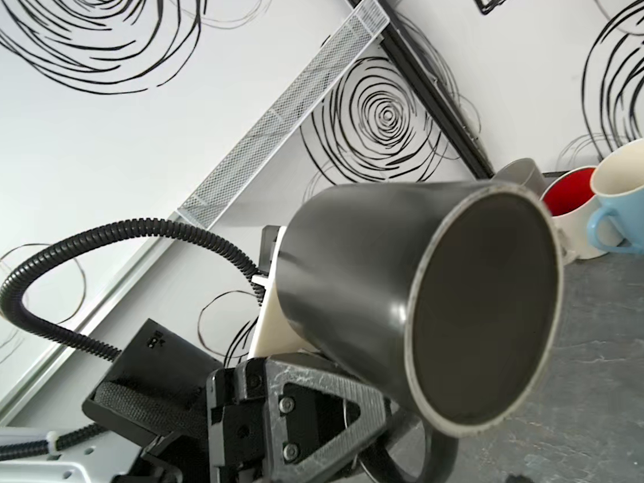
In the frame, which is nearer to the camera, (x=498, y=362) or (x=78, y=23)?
(x=498, y=362)

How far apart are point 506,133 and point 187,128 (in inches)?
22.82

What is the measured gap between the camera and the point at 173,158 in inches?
27.39

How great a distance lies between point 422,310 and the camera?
99 millimetres

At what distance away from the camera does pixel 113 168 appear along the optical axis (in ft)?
2.23

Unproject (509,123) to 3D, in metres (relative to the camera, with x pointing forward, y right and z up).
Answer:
(0.700, 0.361, 0.212)

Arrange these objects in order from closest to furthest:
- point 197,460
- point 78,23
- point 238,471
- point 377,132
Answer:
point 238,471, point 197,460, point 78,23, point 377,132

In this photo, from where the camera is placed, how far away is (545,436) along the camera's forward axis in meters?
0.34

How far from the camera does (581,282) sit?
43.1cm

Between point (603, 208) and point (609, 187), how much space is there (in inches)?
1.58

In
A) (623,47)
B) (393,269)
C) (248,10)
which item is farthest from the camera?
(248,10)

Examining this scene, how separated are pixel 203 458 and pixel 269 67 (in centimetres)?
60.9

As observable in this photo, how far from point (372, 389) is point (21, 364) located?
2.285 ft

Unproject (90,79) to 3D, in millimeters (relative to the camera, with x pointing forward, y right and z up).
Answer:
(667, -332, 220)

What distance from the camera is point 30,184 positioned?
0.66 m

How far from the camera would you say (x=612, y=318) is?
1.202ft

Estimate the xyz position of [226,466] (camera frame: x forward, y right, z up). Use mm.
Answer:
(195, -46, -105)

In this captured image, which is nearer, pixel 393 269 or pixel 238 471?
pixel 393 269

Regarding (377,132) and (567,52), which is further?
(377,132)

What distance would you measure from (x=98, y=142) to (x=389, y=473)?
2.196 ft

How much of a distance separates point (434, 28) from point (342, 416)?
27.87 inches

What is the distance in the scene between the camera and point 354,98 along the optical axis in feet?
2.51

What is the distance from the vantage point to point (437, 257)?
0.10 m
